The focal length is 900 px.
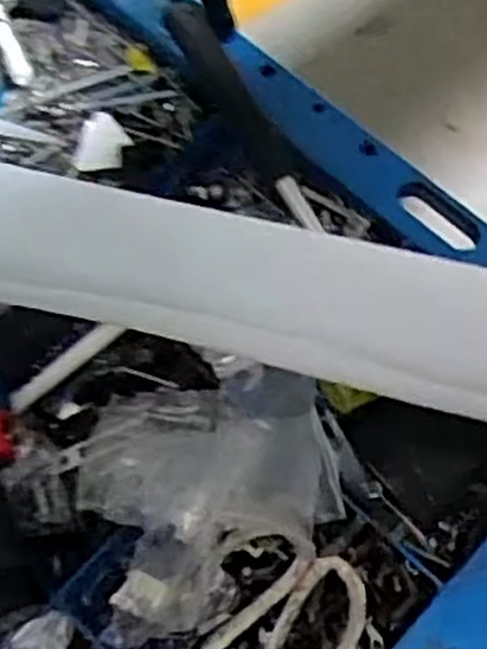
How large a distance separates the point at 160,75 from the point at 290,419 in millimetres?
331

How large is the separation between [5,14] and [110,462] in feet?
1.364

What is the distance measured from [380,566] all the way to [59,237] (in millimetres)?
286

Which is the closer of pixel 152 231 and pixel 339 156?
pixel 152 231

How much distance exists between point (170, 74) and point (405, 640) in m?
0.472

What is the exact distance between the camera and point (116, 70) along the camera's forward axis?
0.765 m

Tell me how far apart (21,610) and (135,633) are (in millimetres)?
76

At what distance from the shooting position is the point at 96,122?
2.386 feet

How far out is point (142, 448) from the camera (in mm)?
602

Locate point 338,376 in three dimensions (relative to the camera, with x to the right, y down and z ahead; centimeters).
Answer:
(5.6, 3.0, 52.9)

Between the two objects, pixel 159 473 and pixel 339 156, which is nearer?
pixel 159 473

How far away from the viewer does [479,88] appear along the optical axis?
59.64 inches

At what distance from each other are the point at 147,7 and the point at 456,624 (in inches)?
20.79

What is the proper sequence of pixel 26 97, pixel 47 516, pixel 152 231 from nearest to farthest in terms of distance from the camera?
pixel 152 231, pixel 47 516, pixel 26 97

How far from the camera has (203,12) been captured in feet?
2.181

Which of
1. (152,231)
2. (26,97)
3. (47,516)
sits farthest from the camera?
(26,97)

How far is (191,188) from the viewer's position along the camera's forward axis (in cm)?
70.1

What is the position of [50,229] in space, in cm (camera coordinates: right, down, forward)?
(-11.4, -5.7, 56.2)

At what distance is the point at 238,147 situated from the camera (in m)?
0.676

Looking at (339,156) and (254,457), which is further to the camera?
(339,156)

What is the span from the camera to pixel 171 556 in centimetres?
57.5

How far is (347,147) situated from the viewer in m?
0.667

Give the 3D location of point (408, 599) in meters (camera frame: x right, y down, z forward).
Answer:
(0.102, 0.171, 0.553)
